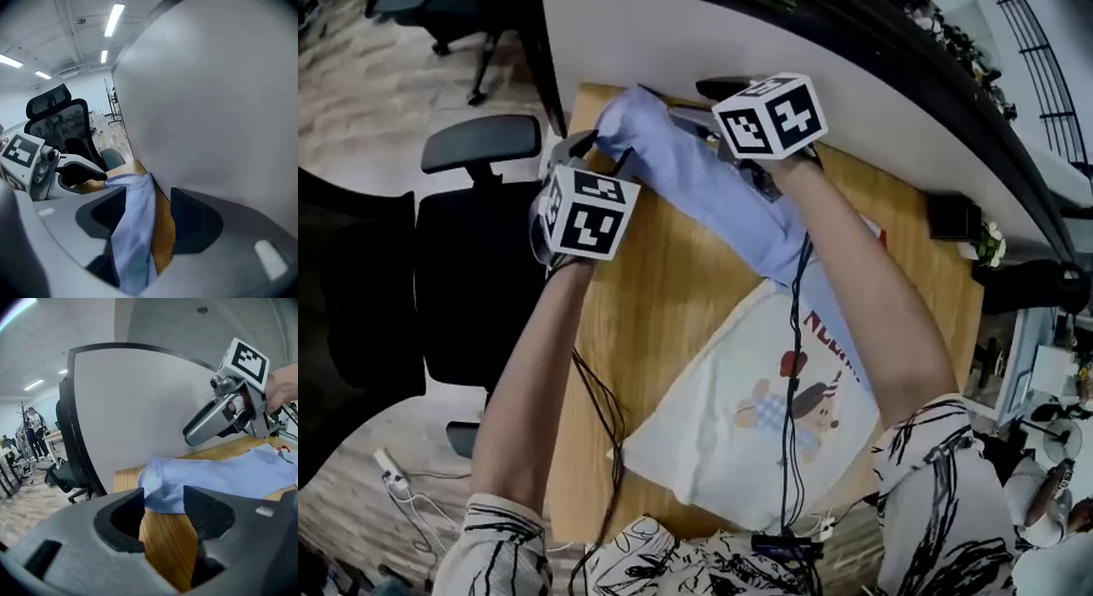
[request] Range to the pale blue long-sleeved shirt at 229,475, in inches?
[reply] approx. 4.9 in
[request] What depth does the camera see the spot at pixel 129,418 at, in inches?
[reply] approx. 6.0 in
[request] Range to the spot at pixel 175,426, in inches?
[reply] approx. 7.2 in
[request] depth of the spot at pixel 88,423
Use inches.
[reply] approx. 5.4 in
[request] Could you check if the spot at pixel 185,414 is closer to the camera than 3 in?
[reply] no
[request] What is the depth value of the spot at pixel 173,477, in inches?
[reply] approx. 5.8 in
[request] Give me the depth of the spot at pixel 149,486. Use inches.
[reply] approx. 5.5 in
